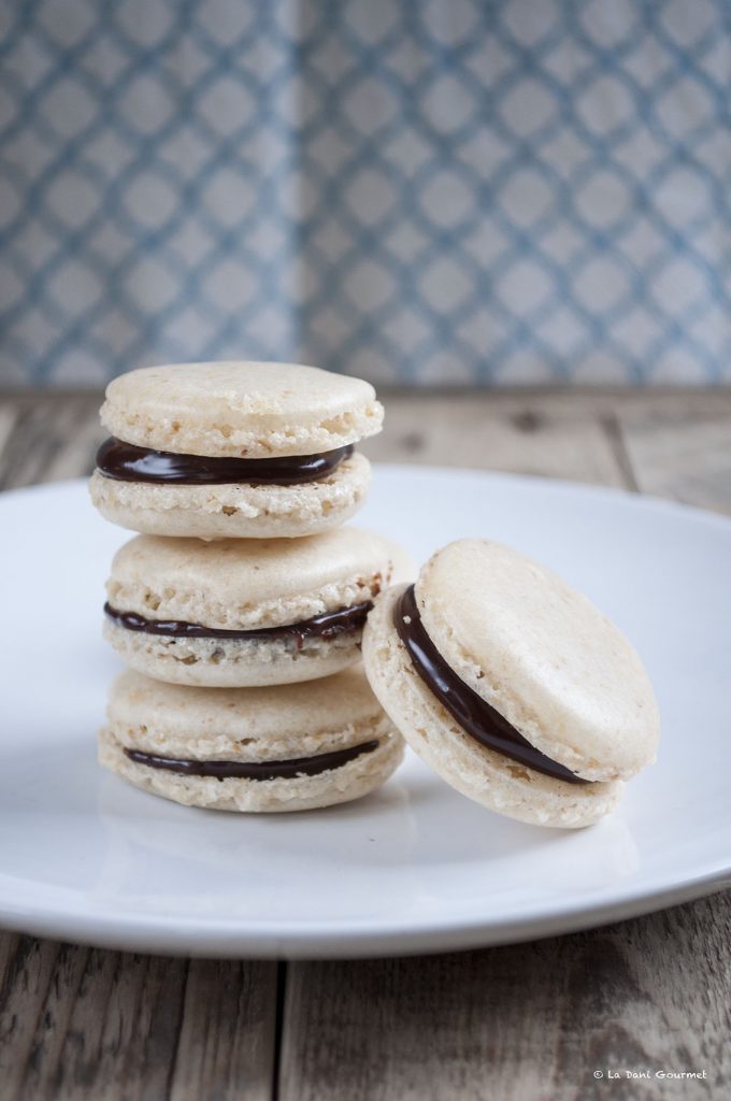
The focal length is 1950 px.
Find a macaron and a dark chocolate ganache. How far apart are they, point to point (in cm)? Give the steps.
Macaron: pixel (245, 605), depth: about 29.0 cm
Dark chocolate ganache: pixel (263, 633), depth: about 29.2 cm
Offset across the image: about 0.5 cm
Depth offset = 29.2 - 29.0 = 0.2 cm
Total distance = sqrt(offset across the image^2 + depth offset^2) = sqrt(0.5^2 + 0.2^2) = 0.5 cm
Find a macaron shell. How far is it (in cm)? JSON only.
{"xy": [254, 788], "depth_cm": 29.2}
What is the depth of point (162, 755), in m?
0.30
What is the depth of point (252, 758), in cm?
29.4
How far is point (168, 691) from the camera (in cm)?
30.1
